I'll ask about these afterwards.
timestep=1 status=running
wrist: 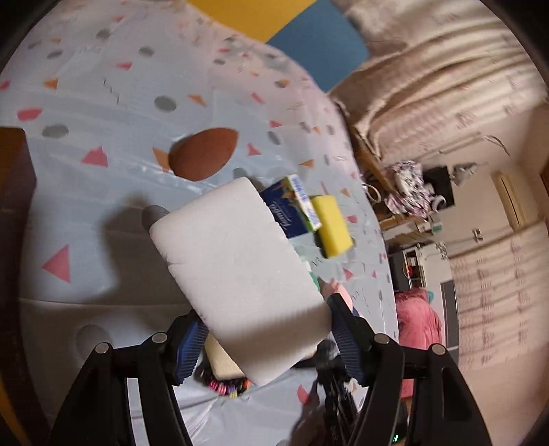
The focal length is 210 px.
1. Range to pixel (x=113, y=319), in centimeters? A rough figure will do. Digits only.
11
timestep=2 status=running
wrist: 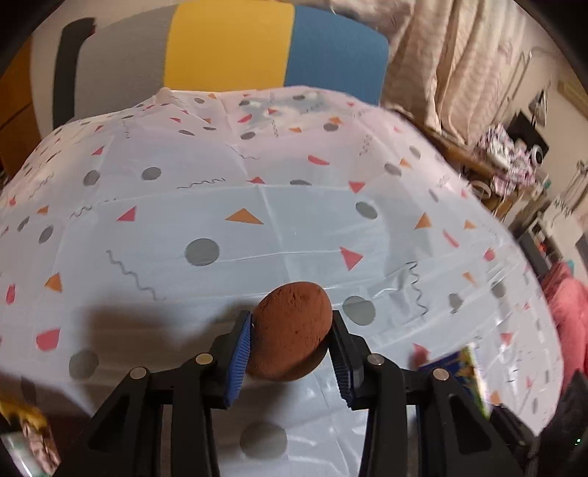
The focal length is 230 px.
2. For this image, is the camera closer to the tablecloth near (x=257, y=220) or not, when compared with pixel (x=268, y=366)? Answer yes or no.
no
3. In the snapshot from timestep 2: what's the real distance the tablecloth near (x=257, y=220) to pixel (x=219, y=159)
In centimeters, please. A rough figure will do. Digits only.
17
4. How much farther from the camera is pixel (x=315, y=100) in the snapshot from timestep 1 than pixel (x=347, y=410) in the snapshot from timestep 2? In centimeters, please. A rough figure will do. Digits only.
33
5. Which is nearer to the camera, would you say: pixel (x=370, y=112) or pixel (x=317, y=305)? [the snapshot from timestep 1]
pixel (x=317, y=305)
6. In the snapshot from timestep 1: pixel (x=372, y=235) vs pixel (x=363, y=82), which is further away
pixel (x=363, y=82)
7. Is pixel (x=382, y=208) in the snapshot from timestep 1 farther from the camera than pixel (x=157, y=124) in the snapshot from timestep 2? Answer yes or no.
yes
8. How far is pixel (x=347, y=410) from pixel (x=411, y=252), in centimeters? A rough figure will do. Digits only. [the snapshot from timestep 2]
19
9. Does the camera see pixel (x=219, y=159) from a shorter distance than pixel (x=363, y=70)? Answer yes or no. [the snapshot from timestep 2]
yes
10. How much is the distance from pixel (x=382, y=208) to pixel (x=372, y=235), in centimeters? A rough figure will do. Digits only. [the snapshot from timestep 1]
159
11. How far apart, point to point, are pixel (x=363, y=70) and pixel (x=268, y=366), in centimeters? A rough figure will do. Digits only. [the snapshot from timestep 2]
88
